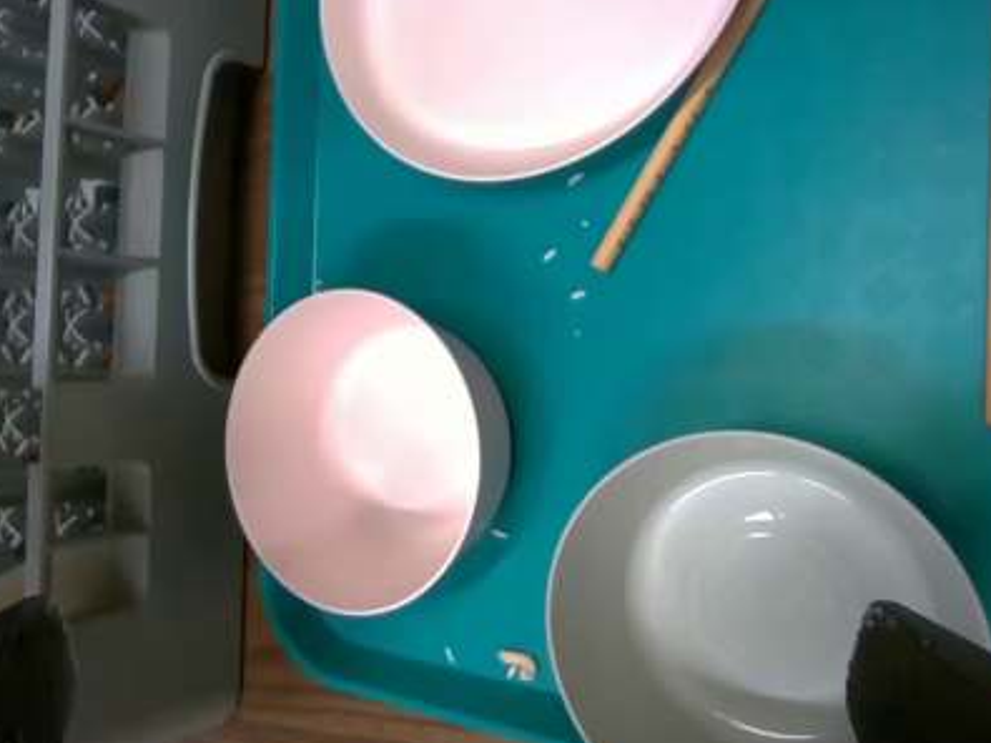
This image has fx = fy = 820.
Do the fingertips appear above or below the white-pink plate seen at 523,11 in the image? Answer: Below
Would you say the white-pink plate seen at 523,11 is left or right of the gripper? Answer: Right
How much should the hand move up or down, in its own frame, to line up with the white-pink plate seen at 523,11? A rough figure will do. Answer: Up 2 inches
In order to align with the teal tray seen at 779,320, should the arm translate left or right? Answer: Right
